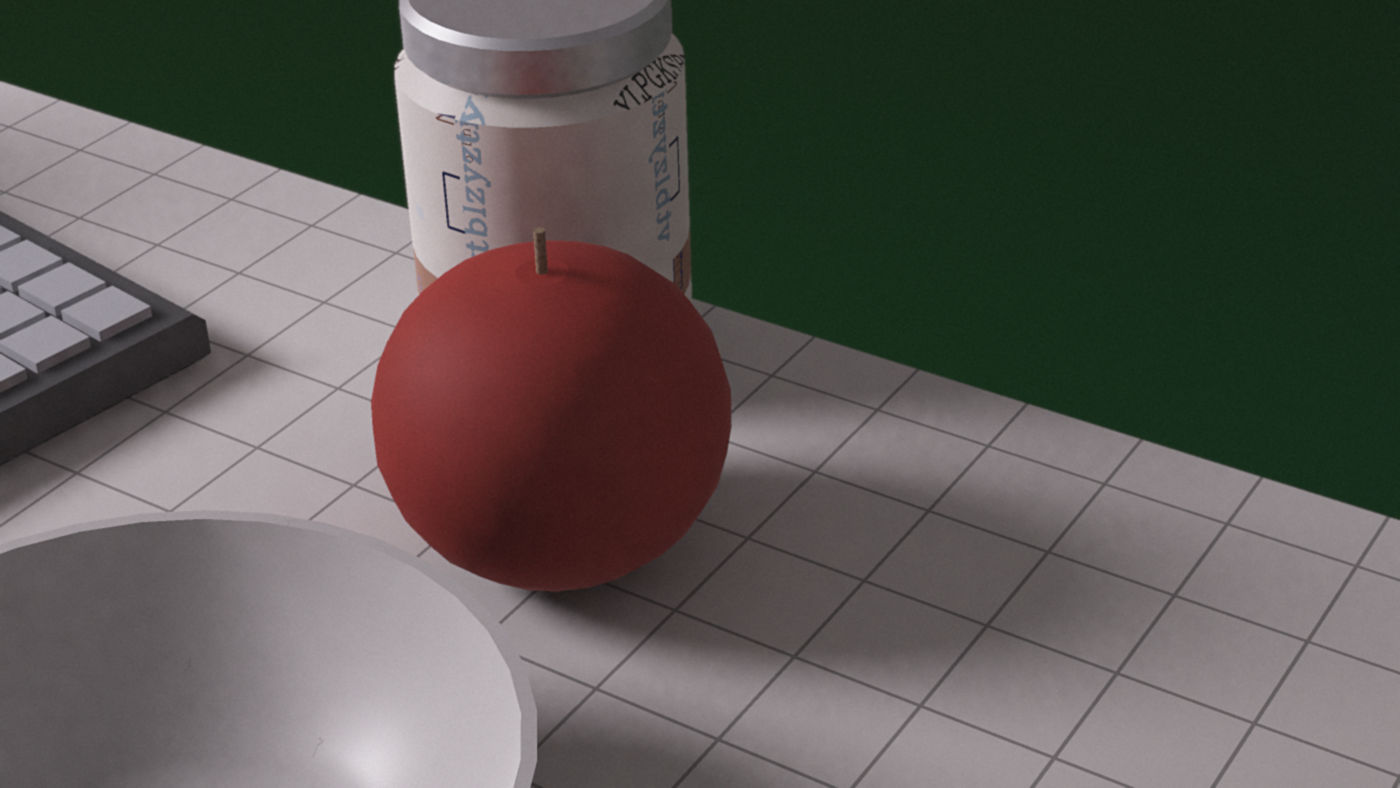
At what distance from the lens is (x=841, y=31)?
2982 millimetres

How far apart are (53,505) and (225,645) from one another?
0.098m

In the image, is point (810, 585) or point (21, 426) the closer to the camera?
point (810, 585)

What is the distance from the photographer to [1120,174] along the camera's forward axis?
2.646 meters

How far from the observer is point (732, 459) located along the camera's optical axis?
0.562 metres

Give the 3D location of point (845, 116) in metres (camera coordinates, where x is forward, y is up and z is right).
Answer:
(2.783, 0.333, 0.174)

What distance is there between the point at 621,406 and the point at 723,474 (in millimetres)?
83

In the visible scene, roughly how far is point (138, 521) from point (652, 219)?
15.2 centimetres

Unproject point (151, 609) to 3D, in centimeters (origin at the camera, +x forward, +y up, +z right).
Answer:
(47.8, -4.4, -11.3)

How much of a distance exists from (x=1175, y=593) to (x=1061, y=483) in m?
0.047

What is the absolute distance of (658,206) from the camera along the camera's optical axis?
564mm

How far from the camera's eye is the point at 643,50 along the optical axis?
543 mm

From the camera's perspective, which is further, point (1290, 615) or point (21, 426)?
point (21, 426)

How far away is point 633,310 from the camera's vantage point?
490mm

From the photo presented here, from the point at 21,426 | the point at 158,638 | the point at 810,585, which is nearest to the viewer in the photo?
the point at 158,638

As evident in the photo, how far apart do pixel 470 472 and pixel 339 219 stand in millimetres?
205

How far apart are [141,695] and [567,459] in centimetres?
10.0

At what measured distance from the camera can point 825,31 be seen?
2.984 meters

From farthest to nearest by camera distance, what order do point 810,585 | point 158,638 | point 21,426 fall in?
1. point 21,426
2. point 810,585
3. point 158,638

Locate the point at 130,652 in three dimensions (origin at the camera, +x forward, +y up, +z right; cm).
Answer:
(47.6, -5.3, -11.7)

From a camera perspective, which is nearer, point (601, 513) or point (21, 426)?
point (601, 513)

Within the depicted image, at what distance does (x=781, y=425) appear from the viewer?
574mm

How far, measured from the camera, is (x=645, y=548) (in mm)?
497
